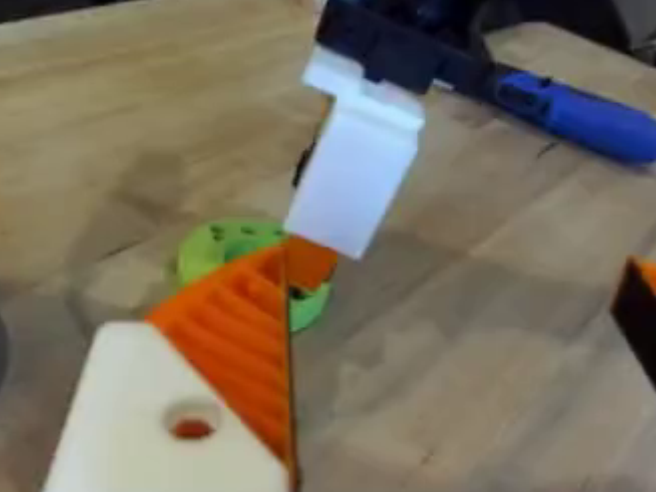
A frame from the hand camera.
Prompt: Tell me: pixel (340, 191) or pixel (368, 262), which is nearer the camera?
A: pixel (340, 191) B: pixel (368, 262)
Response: A

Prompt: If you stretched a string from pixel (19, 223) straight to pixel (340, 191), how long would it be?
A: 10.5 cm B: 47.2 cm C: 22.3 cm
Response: C

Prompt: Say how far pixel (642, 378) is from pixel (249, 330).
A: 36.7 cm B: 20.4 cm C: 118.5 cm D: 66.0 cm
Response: A

